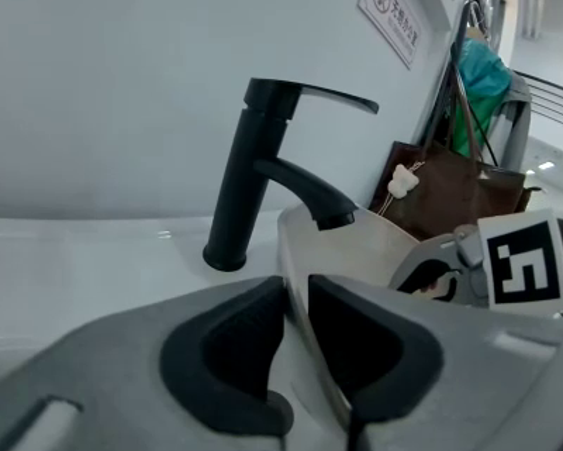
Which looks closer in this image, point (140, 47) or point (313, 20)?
point (140, 47)

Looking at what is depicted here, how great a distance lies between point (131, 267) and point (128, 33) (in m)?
0.209

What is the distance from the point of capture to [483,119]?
458mm

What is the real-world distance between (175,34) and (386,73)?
39.7 cm

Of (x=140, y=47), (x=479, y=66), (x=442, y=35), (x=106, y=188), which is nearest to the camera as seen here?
(x=140, y=47)

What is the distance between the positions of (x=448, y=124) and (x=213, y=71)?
60.5 cm

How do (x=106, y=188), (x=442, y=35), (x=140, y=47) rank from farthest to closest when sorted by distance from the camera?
(x=442, y=35) > (x=106, y=188) > (x=140, y=47)

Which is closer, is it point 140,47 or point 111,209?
point 140,47

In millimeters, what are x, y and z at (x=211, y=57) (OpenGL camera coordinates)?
(-78, 171, -174)

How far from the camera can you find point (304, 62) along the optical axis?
9.20 inches

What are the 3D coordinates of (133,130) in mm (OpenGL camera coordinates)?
(-151, 87, -177)

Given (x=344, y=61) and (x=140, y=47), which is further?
(x=344, y=61)

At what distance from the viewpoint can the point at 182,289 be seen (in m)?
0.182

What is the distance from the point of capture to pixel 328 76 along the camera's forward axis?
268 mm

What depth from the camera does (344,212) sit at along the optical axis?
4.89 inches

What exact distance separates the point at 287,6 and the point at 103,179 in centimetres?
29.2

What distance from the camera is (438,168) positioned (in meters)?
0.426

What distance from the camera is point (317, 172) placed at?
0.379 meters

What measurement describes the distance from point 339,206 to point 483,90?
775mm

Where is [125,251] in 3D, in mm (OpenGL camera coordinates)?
(-144, -30, -181)

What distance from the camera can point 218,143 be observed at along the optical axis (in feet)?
0.790

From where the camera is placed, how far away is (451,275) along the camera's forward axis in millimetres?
183

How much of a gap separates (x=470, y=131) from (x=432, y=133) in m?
0.102
